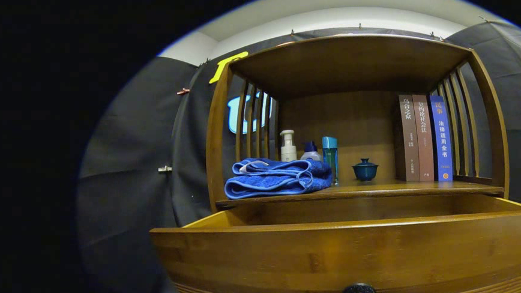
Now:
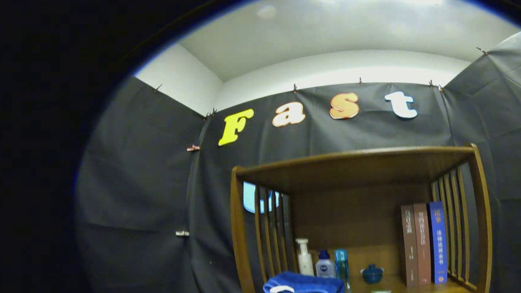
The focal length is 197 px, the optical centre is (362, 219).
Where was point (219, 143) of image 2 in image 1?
[210, 81]
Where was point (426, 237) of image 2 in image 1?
[427, 125]
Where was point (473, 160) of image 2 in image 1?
[473, 60]
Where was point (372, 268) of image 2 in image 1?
[365, 162]
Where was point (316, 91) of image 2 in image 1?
[313, 33]
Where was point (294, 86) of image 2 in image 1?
[292, 31]
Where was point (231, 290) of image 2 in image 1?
hidden
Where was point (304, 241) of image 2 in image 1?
[288, 132]
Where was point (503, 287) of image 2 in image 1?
hidden
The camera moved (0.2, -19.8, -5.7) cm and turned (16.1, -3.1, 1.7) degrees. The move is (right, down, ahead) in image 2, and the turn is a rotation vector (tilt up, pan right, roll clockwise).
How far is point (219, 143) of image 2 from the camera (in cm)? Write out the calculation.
Match in image 1: (210, 81)
Lens distortion: too large to triangulate
Estimated depth ~ 106.0 cm
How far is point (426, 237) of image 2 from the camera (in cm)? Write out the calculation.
Match in image 1: (427, 125)
Lens distortion: too large to triangulate
Estimated depth ~ 52.2 cm
